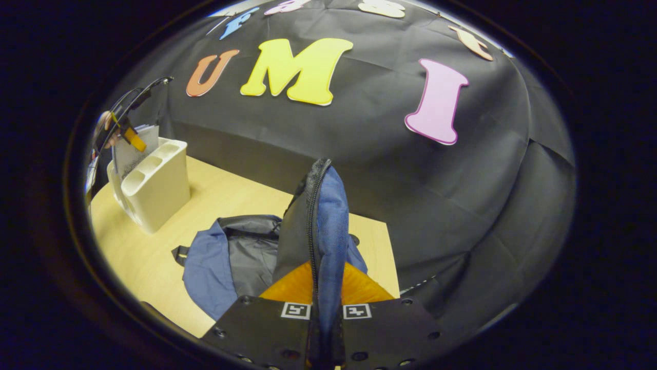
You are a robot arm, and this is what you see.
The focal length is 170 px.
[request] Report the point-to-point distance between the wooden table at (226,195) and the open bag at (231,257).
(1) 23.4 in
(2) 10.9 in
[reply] (2)
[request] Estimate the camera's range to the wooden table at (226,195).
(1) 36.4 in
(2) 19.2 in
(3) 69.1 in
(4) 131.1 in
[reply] (2)
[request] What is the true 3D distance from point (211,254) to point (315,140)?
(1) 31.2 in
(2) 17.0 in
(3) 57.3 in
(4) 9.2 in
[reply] (2)
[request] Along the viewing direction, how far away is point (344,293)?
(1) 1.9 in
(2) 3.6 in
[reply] (2)
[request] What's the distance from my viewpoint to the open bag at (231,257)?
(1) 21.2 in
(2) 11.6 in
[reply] (2)
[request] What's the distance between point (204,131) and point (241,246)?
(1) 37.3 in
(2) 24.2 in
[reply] (2)
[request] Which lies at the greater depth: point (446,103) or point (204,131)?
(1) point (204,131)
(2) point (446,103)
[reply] (1)
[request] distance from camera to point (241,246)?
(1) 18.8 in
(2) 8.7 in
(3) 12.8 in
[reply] (3)
